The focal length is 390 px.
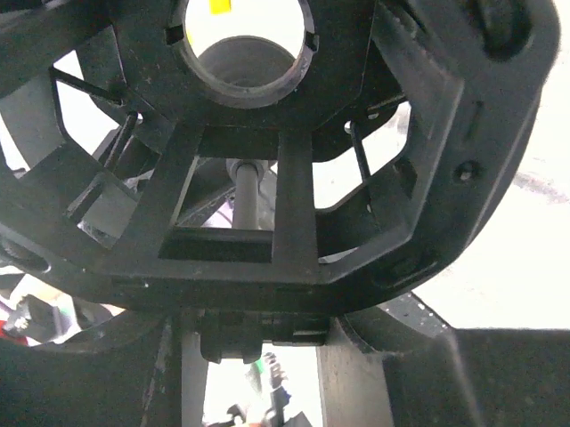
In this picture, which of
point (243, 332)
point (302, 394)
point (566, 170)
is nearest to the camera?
point (243, 332)

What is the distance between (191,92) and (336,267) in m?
0.071

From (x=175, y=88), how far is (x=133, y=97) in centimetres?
1.4

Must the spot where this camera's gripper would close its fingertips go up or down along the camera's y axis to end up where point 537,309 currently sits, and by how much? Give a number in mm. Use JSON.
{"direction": "down", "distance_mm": 42}

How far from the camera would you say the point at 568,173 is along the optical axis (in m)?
0.195

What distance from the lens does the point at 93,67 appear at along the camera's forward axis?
0.112 m

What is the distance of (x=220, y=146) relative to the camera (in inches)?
4.83

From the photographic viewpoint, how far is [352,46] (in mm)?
98

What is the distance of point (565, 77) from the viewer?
0.591 feet

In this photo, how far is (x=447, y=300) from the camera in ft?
1.017

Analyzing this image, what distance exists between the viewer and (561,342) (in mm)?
33

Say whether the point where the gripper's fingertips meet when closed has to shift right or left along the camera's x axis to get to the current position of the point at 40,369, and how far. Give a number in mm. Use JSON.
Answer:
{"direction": "left", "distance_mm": 20}

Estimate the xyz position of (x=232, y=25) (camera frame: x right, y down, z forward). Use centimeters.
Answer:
(-6.0, -21.7, 44.2)

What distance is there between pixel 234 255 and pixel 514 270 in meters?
0.224

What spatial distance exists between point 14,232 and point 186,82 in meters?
0.064

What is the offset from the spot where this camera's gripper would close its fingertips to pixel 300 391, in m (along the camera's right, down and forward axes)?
(0.039, 0.355, 0.657)

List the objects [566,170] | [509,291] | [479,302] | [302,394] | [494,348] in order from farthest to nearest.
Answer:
[302,394] > [479,302] > [509,291] > [566,170] > [494,348]

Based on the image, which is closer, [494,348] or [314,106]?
[494,348]

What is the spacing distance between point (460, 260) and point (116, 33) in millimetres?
261

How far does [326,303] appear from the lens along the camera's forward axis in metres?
0.082

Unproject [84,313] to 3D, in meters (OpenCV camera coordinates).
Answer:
(-0.114, 0.057, 0.217)

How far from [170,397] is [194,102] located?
8.2 cm

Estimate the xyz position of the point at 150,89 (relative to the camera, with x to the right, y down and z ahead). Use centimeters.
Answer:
(-4.1, -3.8, 11.6)

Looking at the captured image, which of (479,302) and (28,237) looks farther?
(479,302)

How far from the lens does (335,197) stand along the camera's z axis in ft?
1.308

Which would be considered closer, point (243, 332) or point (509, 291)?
point (243, 332)

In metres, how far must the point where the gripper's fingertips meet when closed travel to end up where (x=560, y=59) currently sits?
0.165
